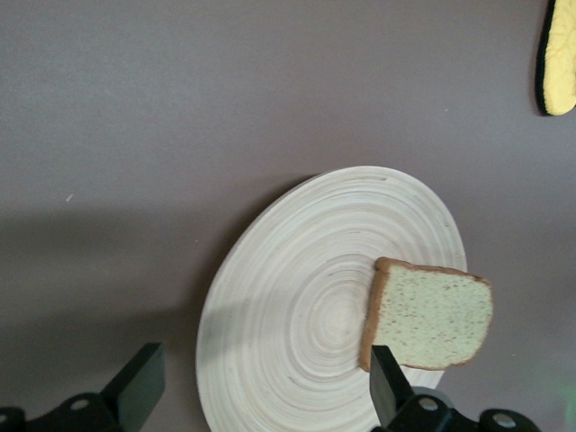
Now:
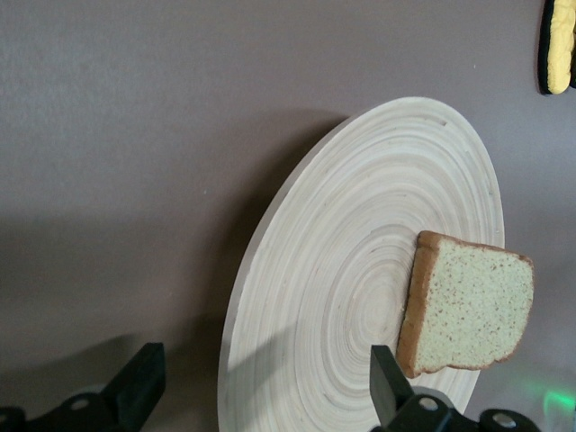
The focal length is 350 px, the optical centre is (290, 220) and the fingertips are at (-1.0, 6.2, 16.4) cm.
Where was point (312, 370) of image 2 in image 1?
[277, 359]
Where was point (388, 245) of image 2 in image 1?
[345, 269]
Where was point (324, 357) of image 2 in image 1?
[288, 351]
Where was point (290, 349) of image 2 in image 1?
[255, 344]
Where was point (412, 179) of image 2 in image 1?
[363, 220]
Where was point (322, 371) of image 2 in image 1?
[287, 361]
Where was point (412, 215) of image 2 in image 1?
[368, 246]
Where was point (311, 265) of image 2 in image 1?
[271, 288]
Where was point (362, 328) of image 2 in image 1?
[324, 331]
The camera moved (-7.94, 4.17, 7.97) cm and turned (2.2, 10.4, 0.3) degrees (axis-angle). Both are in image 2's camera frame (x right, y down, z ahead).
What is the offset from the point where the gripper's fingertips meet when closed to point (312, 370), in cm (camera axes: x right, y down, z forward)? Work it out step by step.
Match in image 1: (277, 359)
Lens distortion: small
Without the rotation = (277, 359) rotated by (-2.2, -10.4, -0.3) degrees = (212, 379)
Parallax in x = 212 - 312 = -100 px
Pixels from centre = 212 - 290 = -78 px
Depth = (focal length × move right - pixels from centre × move ahead) / parallax = (350 × (-7.94) - (-78) × 7.97) / (-100) = (-2779 - (-621.66)) / (-100) = -2157.34 / (-100) = 21.6 cm
Right of the camera = (x - centre x) × depth / focal length = (312 - 290) × 21.6 / 350 = 1.4 cm
Down from the camera = (y - centre y) × depth / focal length = (370 - 220) × 21.6 / 350 = 9.3 cm
From the fingertips = (right, down, depth) - fingertips = (1.4, 9.3, 21.6) - (-1.0, 6.2, 16.4) = (2.4, 3.1, 5.2) cm
Is that point where the fingertips would close? no
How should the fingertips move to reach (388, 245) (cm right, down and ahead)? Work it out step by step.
Match in image 1: (345, 269)
Lens distortion: small
Without the rotation = (345, 269) rotated by (-2.2, -10.4, -0.3) degrees = (281, 282)
Parallax in x = 281 - 388 = -107 px
Pixels from centre = 281 - 290 = -9 px
Depth = (focal length × move right - pixels from centre × move ahead) / parallax = (350 × (-7.94) - (-9) × 7.97) / (-107) = (-2779 - (-71.73)) / (-107) = -2707.27 / (-107) = 25.3 cm
Right of the camera = (x - centre x) × depth / focal length = (388 - 290) × 25.3 / 350 = 7.1 cm
Down from the camera = (y - centre y) × depth / focal length = (245 - 220) × 25.3 / 350 = 1.8 cm
From the fingertips = (right, down, depth) - fingertips = (7.1, 1.8, 25.3) - (-1.0, 6.2, 16.4) = (8.1, -4.4, 8.9) cm
Is that point where the fingertips would close? no
